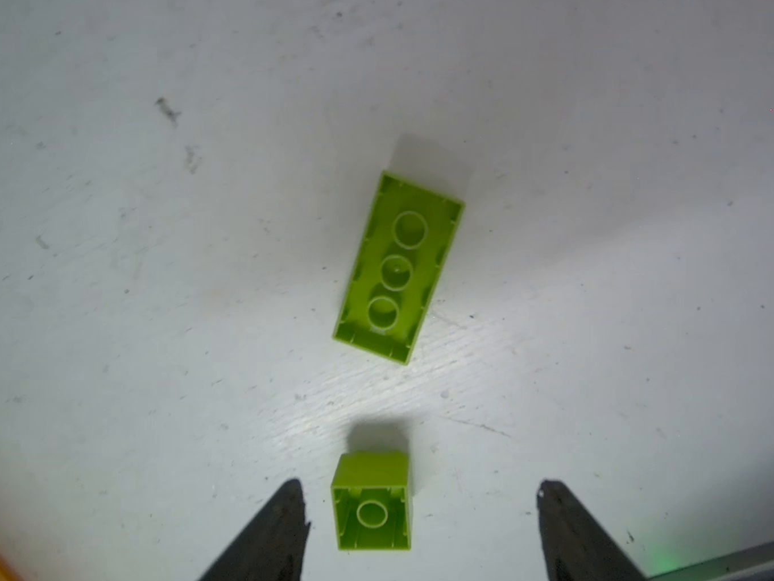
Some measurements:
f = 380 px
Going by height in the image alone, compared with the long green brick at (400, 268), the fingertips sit lower.
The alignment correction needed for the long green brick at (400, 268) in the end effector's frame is 0.5 centimeters left and 2.7 centimeters up.
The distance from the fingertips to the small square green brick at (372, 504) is 8.6 centimeters.
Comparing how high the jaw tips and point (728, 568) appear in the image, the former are higher.
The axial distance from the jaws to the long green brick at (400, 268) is 7.1 centimeters.
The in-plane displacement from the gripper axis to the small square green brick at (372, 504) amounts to 1.9 centimeters left and 6.9 centimeters down.
